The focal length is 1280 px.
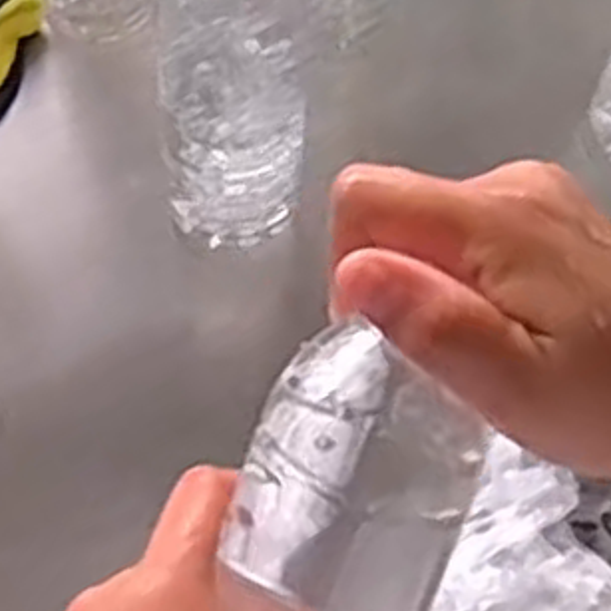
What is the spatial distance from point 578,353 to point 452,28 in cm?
44.9

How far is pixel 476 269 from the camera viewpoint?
1.055ft

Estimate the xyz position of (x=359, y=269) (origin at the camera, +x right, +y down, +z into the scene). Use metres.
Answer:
(0.013, -0.009, 0.313)

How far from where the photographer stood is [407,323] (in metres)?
0.31

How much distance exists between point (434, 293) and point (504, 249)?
23mm

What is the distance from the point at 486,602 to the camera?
0.50 m

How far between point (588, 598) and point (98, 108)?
0.36 metres

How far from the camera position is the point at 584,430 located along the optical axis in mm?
325

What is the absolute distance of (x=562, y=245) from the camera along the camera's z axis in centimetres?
32.0

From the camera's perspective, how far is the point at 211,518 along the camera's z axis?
35.3 cm

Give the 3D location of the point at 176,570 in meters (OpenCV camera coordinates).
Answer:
(-0.034, 0.068, 0.342)

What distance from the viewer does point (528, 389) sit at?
318 millimetres

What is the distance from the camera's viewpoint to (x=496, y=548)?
525 millimetres

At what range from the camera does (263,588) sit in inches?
14.03

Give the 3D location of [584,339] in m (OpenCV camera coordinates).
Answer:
(0.067, 0.007, 0.315)
